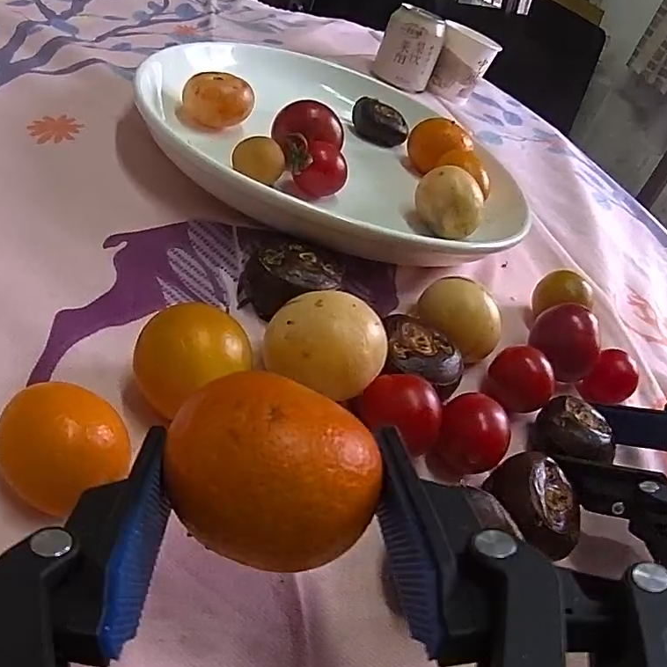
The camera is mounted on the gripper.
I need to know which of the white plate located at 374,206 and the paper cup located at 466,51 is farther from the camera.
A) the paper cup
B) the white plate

A

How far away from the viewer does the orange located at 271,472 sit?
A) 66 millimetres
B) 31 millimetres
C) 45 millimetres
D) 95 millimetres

D

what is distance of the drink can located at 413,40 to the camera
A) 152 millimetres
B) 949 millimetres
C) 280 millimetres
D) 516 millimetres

D

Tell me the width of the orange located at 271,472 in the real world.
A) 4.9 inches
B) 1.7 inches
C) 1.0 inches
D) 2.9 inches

B

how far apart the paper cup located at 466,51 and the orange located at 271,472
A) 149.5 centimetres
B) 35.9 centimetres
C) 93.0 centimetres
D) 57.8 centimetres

D

